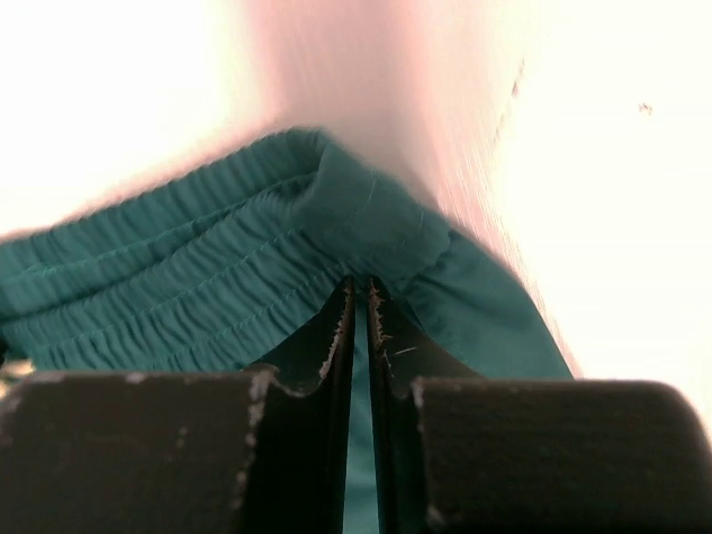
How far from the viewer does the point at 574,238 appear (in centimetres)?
15.0

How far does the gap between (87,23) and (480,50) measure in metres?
0.133

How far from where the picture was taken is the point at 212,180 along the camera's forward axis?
0.152 m

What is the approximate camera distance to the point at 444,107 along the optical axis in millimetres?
143

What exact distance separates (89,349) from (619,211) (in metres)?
0.201

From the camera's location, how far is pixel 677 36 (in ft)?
0.414

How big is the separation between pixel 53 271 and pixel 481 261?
162 millimetres

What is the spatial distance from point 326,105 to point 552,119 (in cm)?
7.3

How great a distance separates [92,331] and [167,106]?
0.092m

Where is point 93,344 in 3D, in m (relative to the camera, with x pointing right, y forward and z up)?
(-0.103, 0.175, -0.030)

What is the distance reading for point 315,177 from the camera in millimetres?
142

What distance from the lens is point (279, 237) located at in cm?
15.3

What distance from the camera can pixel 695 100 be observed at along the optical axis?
13.1 centimetres

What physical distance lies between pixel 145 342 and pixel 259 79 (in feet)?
0.348

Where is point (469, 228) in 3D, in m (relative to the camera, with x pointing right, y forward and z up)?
(0.039, 0.155, 0.014)

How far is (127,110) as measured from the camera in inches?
6.31

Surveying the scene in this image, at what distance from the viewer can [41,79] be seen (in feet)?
0.529

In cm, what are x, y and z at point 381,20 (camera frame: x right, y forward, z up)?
(0.8, 13.8, 7.8)
